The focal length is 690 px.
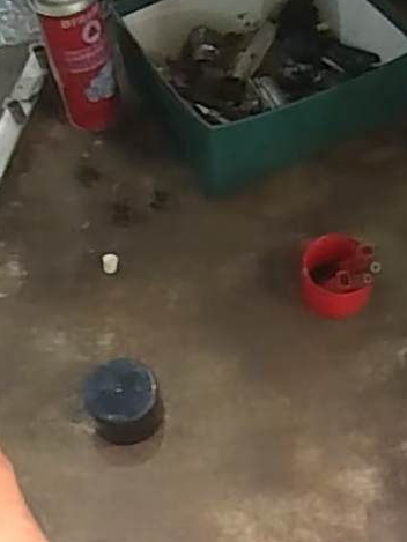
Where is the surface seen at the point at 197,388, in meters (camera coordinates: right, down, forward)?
(-0.005, 0.105, 0.628)

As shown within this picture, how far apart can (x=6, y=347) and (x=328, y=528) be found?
1.129 feet

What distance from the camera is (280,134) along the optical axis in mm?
714

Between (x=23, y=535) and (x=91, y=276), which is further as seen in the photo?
(x=91, y=276)

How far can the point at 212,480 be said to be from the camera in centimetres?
58.2

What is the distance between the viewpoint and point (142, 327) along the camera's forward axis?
67.0 cm

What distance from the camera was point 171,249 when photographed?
0.707 meters

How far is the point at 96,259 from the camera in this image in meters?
0.717

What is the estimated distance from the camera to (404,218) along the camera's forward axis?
709 mm

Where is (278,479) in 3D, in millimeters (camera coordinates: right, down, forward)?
(62, 172, 575)

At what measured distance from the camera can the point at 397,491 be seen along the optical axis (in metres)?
0.560

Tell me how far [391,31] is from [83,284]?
45.9 cm

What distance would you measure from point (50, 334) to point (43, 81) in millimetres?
317

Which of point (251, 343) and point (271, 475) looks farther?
point (251, 343)

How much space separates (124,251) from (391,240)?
0.895 feet

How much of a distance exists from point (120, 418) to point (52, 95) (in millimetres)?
418

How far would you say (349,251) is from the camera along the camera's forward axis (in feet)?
2.064

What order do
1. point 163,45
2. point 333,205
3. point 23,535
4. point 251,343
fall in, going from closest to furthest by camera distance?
1. point 23,535
2. point 251,343
3. point 333,205
4. point 163,45

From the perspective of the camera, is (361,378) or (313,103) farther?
(313,103)

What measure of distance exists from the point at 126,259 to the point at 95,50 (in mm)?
225

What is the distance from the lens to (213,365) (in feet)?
2.096

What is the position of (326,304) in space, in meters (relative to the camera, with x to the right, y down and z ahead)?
(0.115, 0.031, 0.643)

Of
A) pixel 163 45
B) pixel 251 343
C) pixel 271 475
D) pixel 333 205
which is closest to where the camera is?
pixel 271 475
